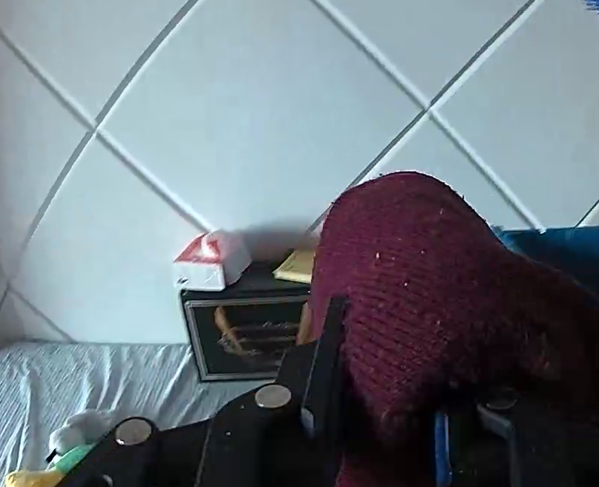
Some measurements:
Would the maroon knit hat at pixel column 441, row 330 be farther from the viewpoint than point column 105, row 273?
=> no
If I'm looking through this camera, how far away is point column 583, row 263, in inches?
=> 22.8 in from the camera.
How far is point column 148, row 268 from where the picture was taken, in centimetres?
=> Around 83.6 cm.
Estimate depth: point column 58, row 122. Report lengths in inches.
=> Depth: 28.6 in.
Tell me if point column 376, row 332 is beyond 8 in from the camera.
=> no
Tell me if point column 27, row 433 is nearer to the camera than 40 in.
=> yes
